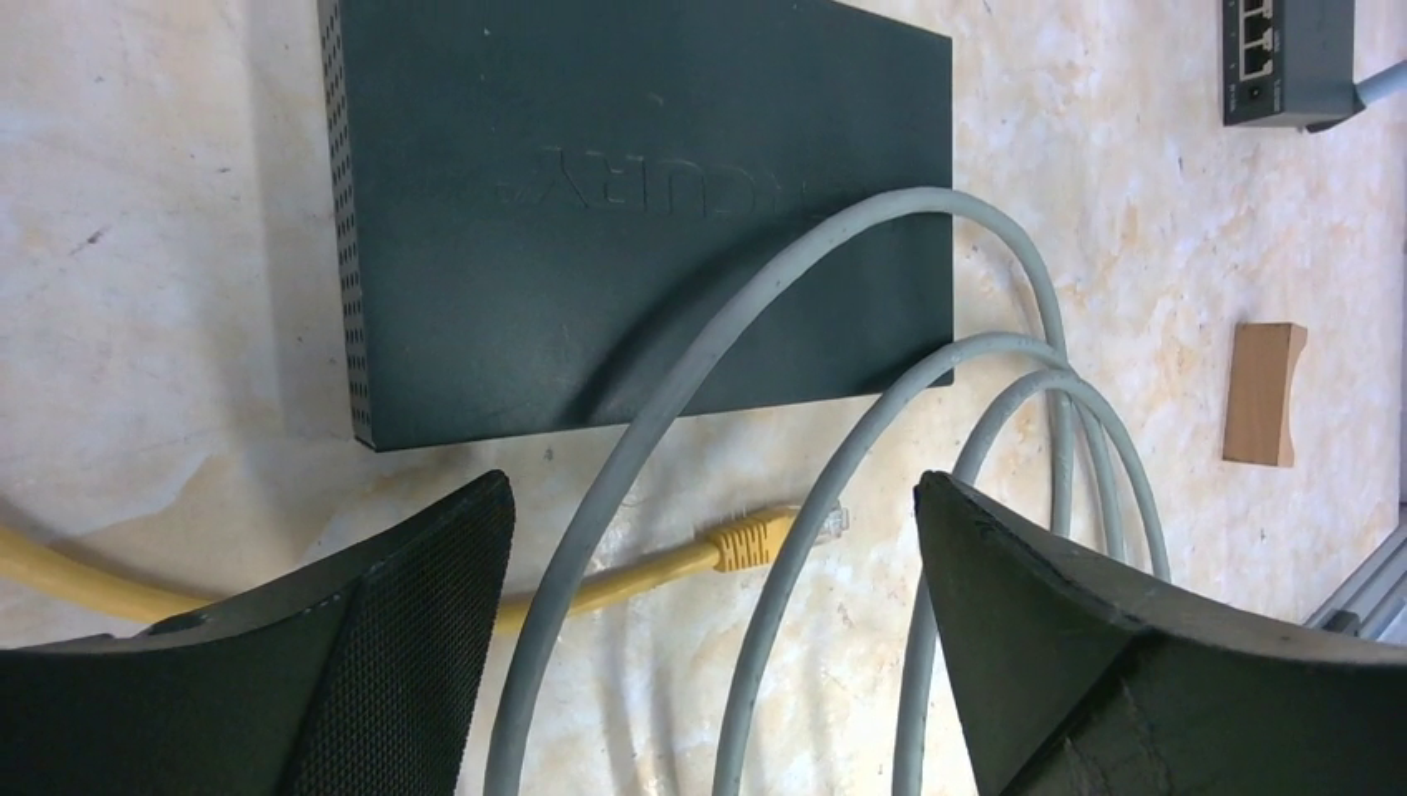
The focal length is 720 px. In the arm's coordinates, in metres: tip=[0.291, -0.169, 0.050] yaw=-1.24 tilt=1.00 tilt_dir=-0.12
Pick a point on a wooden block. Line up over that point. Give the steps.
Wooden block: pixel (1268, 349)
Spot straight below the gripper: (629, 473)
Gap right in the image ≈ 0.367 m
Gap up in the image ≈ 0.043 m
Image right, in the arm's axes = (cos(yaw), sin(yaw)) = (cos(-1.24), sin(-1.24)) = (0.325, -0.946)
Image up, in the arm's axes = (-sin(yaw), cos(yaw)) = (0.946, 0.325)
Move = gap right · image right + gap up · image up = 0.367 · (0.325, -0.946) + 0.043 · (0.946, 0.325) = (0.160, -0.333) m
Goal = tip + move = (0.291, -0.169) + (0.160, -0.333) = (0.451, -0.502) m
Length of the move = √(0.160² + (-0.333)²) = 0.369 m
Lined up already (within 0.02 m)? 0.369 ≥ 0.02, so no
